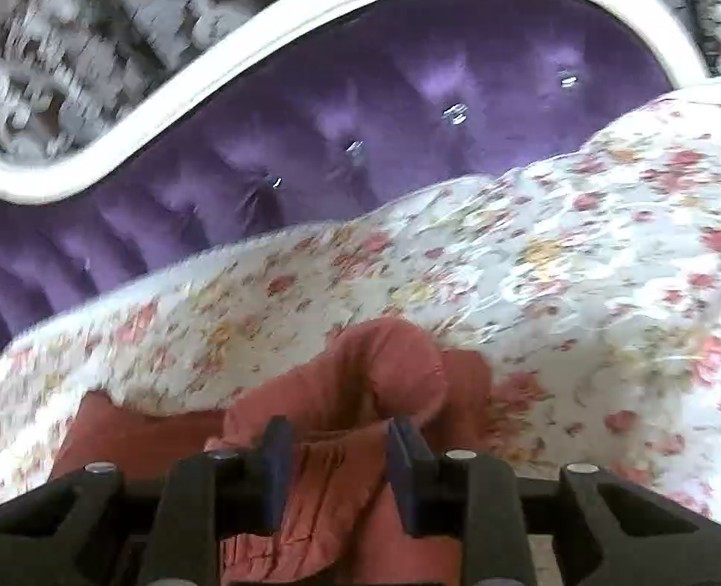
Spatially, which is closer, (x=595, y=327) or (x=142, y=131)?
(x=595, y=327)

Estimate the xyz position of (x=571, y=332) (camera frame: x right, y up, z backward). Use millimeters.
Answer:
(114, -21, -285)

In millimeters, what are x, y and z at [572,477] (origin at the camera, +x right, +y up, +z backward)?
(36, -30, -85)

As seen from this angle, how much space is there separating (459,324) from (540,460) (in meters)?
0.115

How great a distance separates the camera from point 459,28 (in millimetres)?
422

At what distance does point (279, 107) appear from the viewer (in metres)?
0.487

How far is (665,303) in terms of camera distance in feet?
0.875

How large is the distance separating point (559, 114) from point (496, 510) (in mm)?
434

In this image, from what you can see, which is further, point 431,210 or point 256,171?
point 256,171

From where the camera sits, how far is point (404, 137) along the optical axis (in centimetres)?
47.7

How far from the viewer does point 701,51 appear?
0.428m

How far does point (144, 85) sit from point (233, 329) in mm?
326

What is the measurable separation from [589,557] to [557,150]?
0.441m

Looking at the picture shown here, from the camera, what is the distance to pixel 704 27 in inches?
16.29

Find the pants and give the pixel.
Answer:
(335, 380)

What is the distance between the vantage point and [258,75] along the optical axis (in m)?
0.490

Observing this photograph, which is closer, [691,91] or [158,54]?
[691,91]

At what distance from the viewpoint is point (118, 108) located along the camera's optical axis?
0.587 metres
